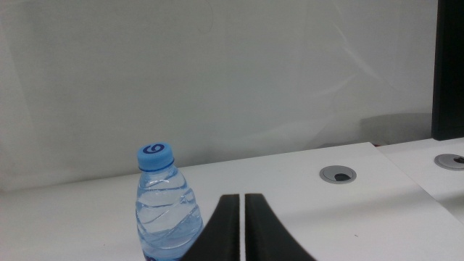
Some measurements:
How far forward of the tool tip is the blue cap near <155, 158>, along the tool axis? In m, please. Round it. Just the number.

0.15

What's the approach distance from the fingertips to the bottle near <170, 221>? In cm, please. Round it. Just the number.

14

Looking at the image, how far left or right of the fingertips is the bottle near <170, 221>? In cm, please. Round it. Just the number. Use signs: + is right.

-6

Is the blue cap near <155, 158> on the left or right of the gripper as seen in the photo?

left

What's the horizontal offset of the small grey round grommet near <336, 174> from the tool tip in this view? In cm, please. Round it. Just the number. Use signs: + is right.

16

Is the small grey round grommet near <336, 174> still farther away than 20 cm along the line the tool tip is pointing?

yes

